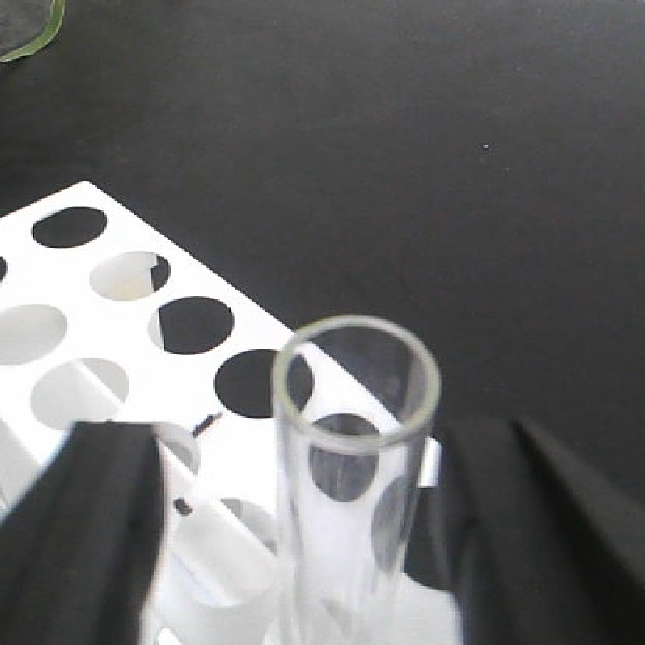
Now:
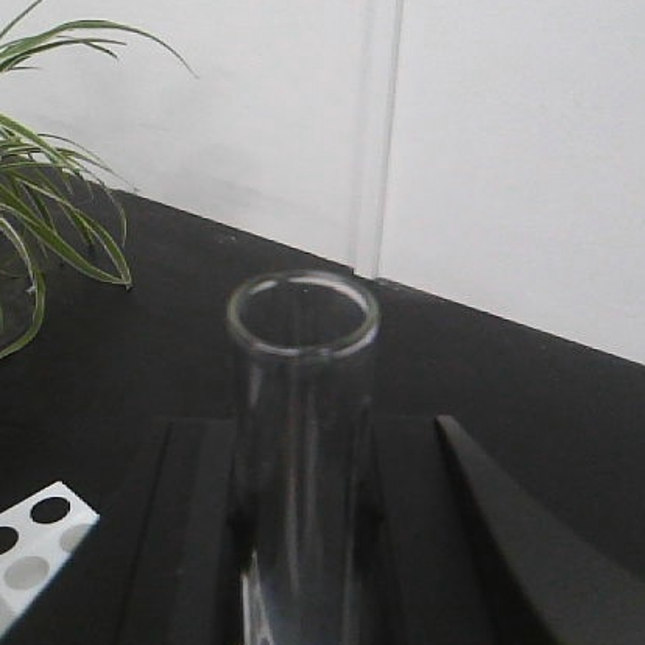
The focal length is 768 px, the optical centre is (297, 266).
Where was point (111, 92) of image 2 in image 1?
out of view
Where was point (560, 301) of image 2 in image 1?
out of view
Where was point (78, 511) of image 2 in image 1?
[123, 233]
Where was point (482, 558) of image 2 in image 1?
on the gripper
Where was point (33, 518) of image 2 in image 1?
[37, 240]
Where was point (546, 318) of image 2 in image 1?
out of view
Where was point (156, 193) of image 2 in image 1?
out of view
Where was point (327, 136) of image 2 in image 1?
out of view
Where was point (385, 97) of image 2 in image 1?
out of view
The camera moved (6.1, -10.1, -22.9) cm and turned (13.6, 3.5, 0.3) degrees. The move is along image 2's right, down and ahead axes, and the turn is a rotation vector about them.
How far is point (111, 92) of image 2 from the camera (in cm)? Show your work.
Same point in image 1: out of view, so can't triangulate
Depth by eye ≈ 109.3 cm
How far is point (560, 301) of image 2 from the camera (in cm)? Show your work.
Same point in image 1: out of view, so can't triangulate
Depth by eye ≈ 81.4 cm
